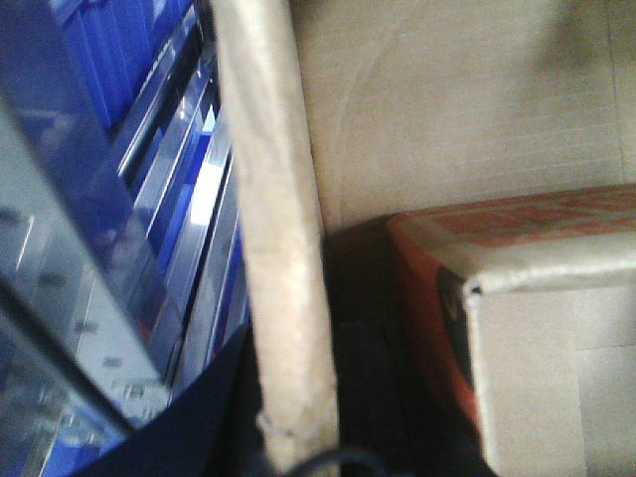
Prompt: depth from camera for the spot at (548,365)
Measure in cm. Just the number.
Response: 24.2

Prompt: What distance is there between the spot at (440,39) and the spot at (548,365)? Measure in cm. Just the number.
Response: 16.6

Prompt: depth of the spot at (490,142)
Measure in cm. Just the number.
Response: 24.1

